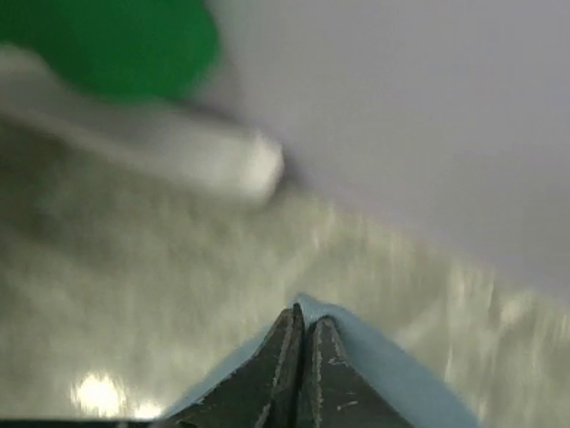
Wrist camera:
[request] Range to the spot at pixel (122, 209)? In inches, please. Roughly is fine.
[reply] 12 inches
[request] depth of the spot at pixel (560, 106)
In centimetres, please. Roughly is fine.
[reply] 18 centimetres
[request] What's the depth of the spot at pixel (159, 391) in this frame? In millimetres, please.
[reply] 257 millimetres
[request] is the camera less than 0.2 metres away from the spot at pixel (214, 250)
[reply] No
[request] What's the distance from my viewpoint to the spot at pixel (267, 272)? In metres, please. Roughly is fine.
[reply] 0.28 metres
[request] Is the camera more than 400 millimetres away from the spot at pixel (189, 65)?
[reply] No
